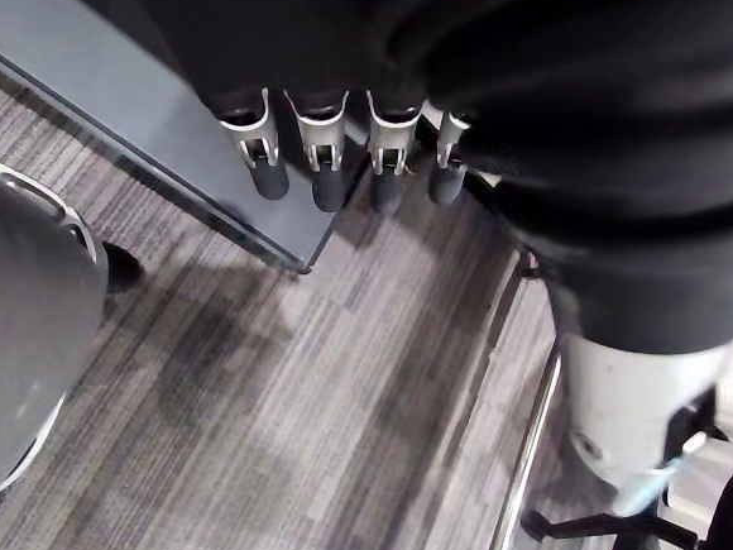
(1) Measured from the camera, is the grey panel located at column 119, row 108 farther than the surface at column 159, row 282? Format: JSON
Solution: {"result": false}
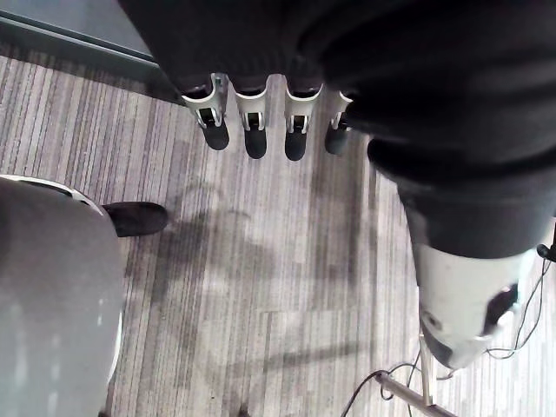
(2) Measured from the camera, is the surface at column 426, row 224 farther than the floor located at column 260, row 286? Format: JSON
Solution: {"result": false}
